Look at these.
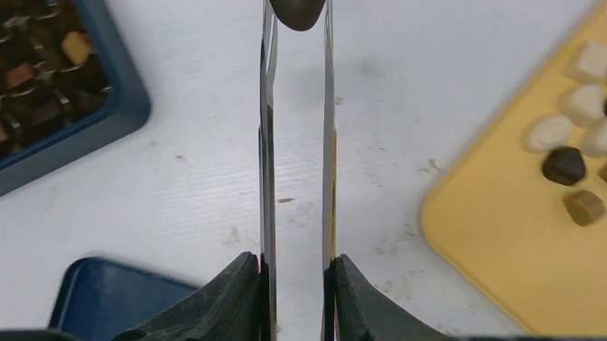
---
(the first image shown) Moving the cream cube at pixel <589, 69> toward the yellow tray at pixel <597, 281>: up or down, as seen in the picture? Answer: Down.
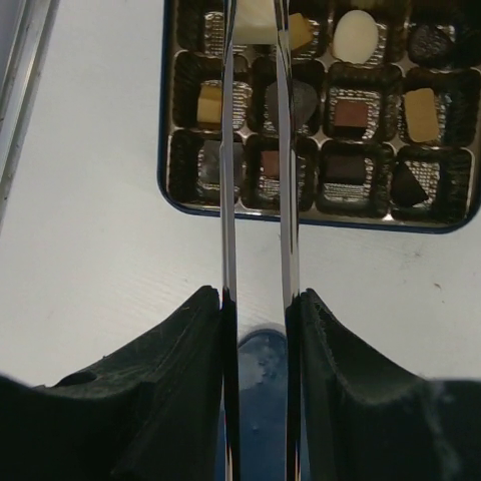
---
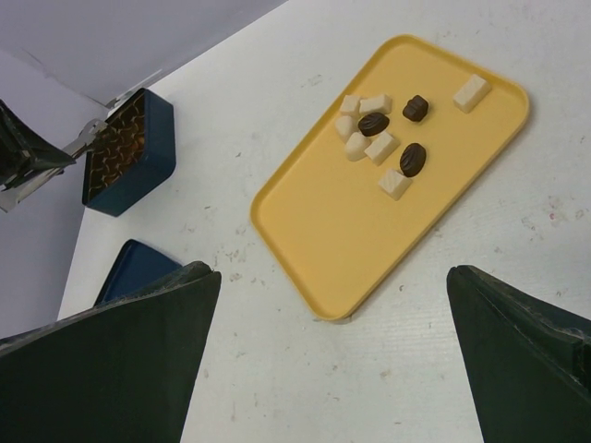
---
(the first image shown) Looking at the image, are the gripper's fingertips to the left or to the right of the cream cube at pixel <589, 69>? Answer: Left.
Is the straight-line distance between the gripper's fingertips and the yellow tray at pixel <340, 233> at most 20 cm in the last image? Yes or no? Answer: No.
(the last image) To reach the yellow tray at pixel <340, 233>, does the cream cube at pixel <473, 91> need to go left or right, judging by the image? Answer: Left.
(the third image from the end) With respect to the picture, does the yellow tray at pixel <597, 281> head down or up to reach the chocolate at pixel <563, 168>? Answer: Up.
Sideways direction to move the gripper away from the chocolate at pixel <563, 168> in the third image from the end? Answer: Left.
